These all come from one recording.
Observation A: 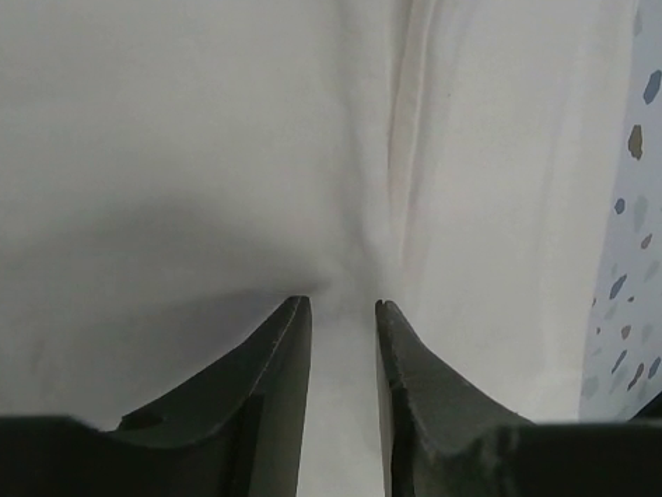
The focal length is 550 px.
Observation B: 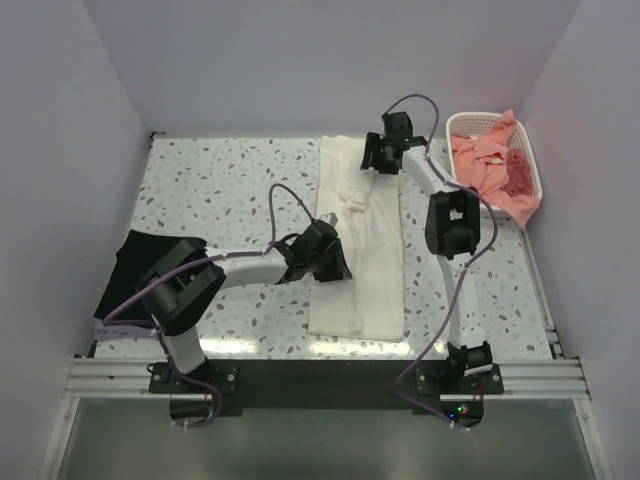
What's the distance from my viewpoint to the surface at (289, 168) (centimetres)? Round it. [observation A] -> 15 cm.
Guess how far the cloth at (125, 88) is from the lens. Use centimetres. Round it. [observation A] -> 12 cm.
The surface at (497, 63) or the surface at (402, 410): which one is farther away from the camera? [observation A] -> The surface at (497, 63).
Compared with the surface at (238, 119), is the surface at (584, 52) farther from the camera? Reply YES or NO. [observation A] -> YES.
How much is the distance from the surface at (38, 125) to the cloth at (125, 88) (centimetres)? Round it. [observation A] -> 2 cm.
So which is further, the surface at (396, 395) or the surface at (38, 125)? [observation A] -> The surface at (38, 125).
